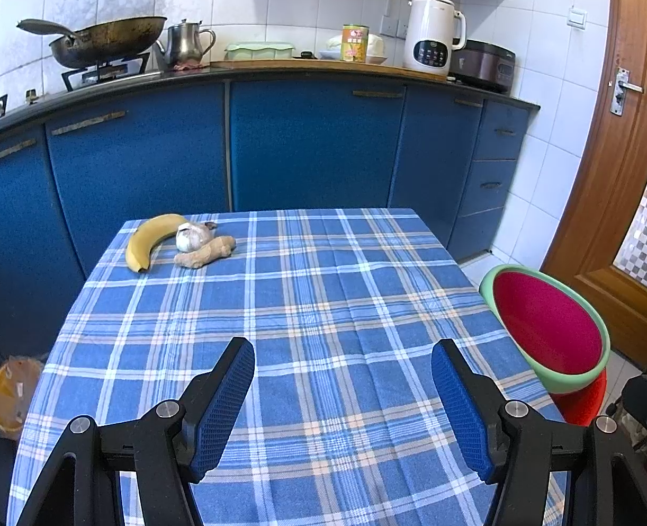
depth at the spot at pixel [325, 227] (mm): 535
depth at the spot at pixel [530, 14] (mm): 888
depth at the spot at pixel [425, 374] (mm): 306
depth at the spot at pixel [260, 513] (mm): 189
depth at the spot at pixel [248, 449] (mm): 234
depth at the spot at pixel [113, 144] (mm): 503
